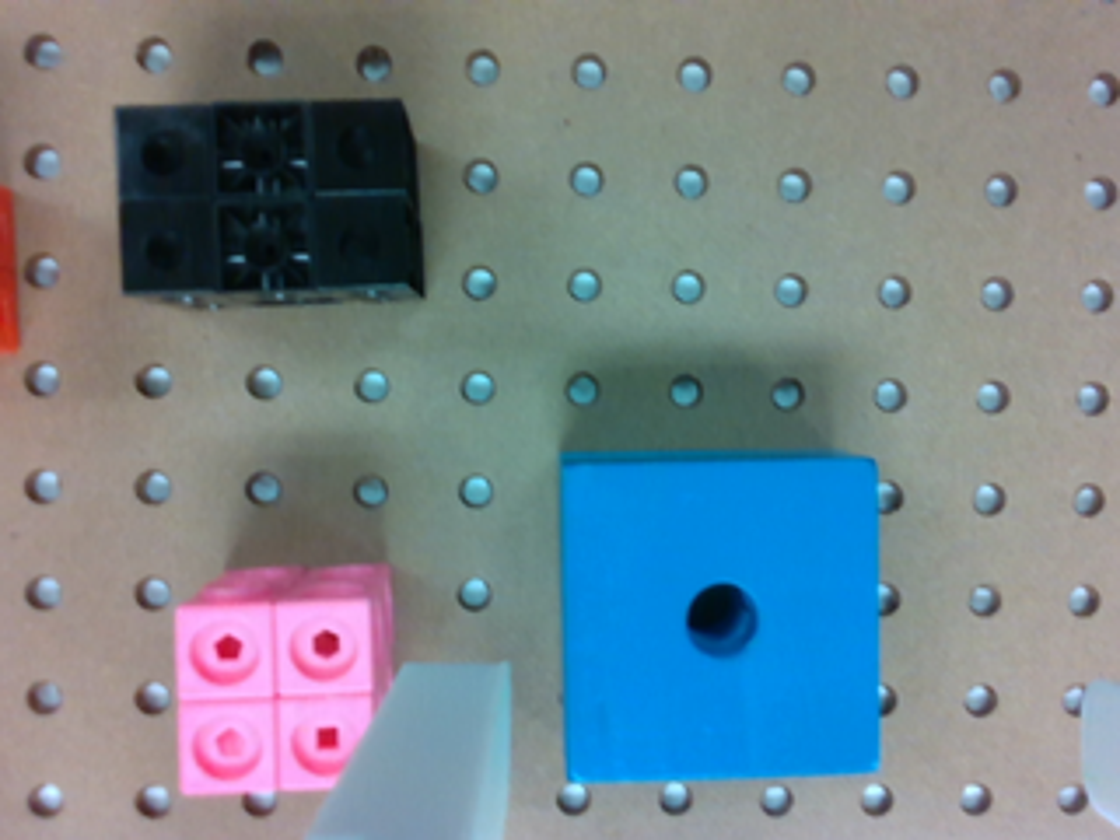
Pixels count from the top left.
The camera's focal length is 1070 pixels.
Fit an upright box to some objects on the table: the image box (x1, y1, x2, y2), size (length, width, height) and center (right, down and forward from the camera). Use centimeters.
- pink plastic cube block: [276, 567, 392, 696], [2.3, 2.1, 3.9], [-4.8, 4.5, 24.0] cm
- blue cube block: [560, 452, 878, 780], [7.0, 6.7, 3.2], [3.4, 4.2, 24.8] cm

